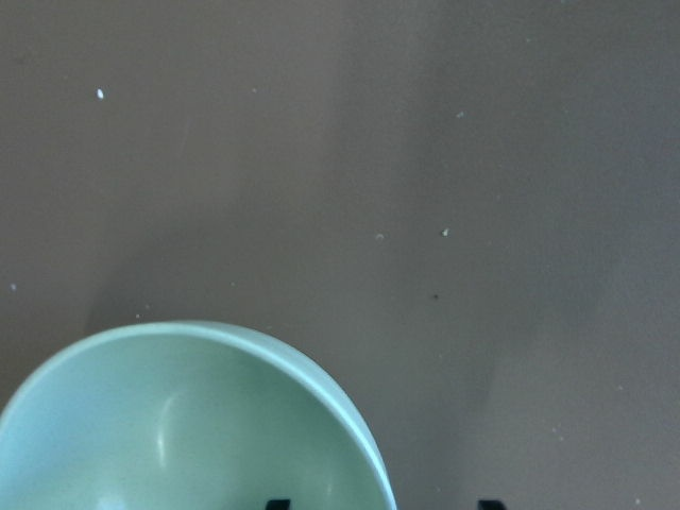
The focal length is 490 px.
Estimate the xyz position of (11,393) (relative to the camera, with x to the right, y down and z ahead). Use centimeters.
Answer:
(-14.8, 6.3, 21.9)

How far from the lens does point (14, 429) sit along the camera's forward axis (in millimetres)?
166

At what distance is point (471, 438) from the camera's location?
0.191 m

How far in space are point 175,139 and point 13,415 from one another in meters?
0.113

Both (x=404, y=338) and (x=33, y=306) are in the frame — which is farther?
(x=33, y=306)

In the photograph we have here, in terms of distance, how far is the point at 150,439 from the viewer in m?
0.198

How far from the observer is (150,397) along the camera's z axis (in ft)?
0.630

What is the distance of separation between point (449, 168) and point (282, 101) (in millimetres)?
68

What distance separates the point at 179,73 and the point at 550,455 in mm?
205

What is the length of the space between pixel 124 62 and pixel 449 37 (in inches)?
4.96

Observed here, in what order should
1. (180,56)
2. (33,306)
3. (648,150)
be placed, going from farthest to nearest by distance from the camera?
(33,306)
(180,56)
(648,150)

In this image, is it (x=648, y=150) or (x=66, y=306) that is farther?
(x=66, y=306)

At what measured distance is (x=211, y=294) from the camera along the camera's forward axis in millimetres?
200

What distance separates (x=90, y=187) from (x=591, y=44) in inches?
7.78

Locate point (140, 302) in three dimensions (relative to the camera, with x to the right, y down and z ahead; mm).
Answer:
(-83, 20, 205)

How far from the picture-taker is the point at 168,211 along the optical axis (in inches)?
7.81

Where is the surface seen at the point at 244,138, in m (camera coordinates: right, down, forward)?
(-0.037, -0.045, 0.191)

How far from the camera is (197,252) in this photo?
19.9 cm

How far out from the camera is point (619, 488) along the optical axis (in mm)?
185

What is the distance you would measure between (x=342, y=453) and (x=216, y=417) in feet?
0.172

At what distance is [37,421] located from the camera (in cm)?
17.0

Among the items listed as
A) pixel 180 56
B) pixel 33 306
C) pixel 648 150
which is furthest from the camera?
pixel 33 306

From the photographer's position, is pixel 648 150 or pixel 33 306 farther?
pixel 33 306
